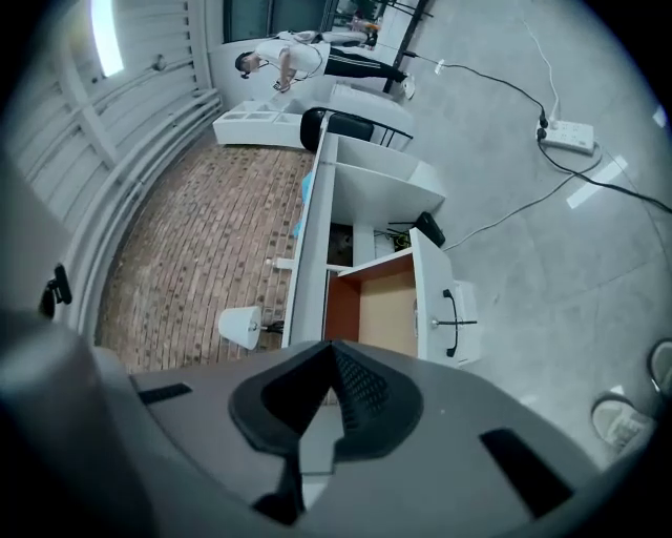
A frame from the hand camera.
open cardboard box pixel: no open cardboard box in view
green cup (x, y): green cup not found
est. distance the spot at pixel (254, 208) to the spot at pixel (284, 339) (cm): 109.0
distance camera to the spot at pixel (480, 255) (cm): 53.1
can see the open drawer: yes
